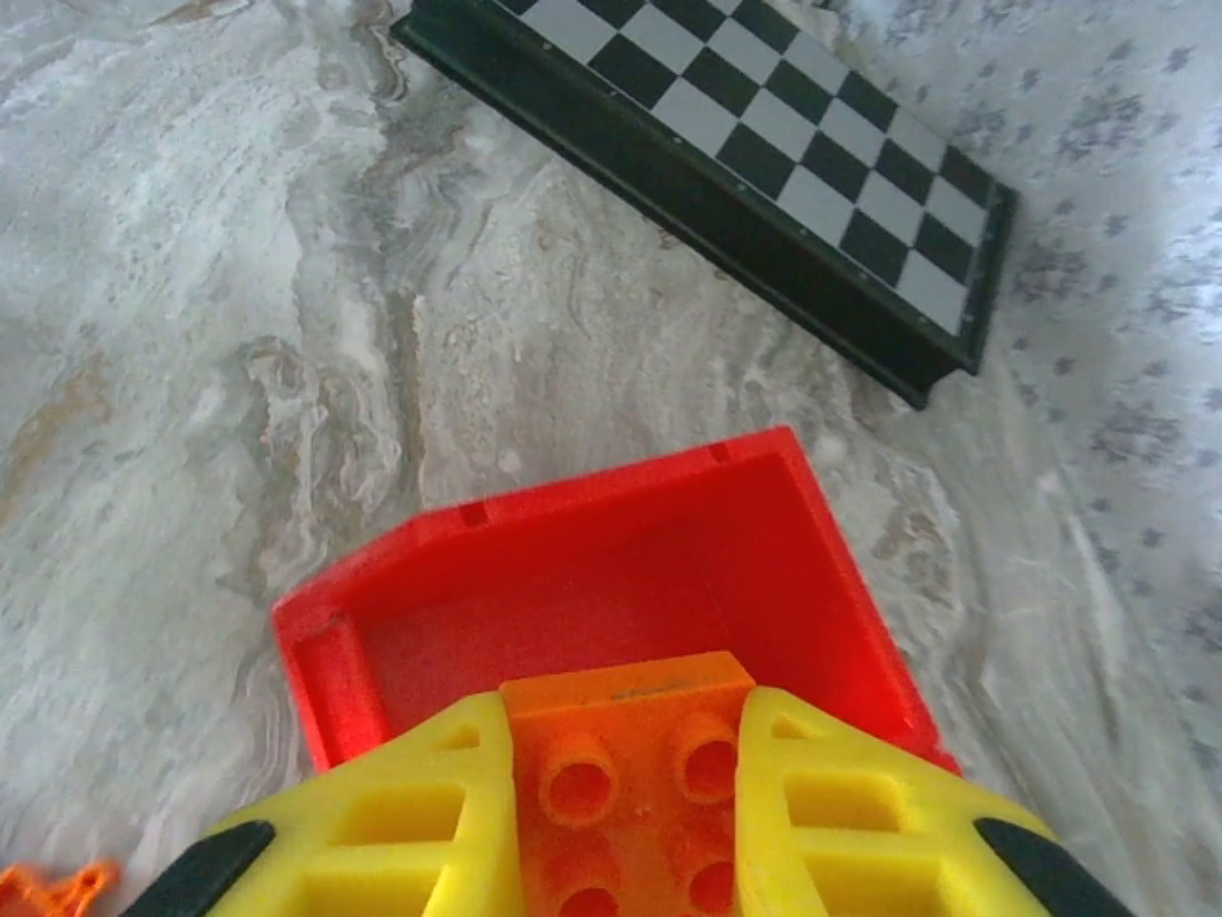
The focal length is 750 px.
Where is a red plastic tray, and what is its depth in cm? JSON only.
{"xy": [707, 549], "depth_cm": 31.4}
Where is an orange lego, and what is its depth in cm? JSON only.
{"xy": [625, 749], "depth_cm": 8.7}
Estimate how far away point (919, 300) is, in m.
0.398
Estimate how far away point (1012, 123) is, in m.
0.487
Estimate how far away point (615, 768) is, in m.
0.084
